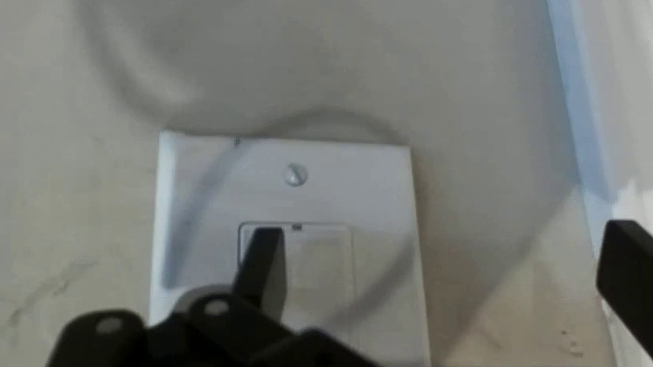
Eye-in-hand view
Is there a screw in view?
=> Yes, there is.
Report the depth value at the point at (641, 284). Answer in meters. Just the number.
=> 0.139
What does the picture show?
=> A white wall plate with a screw and a rectangular center piece, seen past the dark parts of a gripper.
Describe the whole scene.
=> A white plate with a rectangular center piece is mounted on a pale, slightly marked wall. Dark gripper parts reach in from the bottom and the right edge, and soft shadows fall across the wall and plate. A bluish-white strip runs along the right side.
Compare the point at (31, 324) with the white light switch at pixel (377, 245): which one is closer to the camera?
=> point at (31, 324)
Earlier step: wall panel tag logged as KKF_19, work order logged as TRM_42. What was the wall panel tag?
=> KKF_19
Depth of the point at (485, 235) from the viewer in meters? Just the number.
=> 0.193
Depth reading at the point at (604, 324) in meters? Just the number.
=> 0.195
